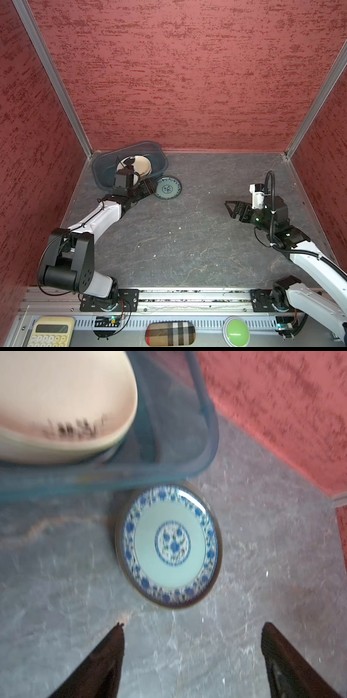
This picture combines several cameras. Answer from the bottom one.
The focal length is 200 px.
**Which way should I jog the tool to line it up with the teal-patterned plate at [170, 546], left or right?**
left

**How far forward must the end effector still travel before its fingertips draw level with the teal-patterned plate at [170, 546]? In centimetres, please.**
14.9 centimetres

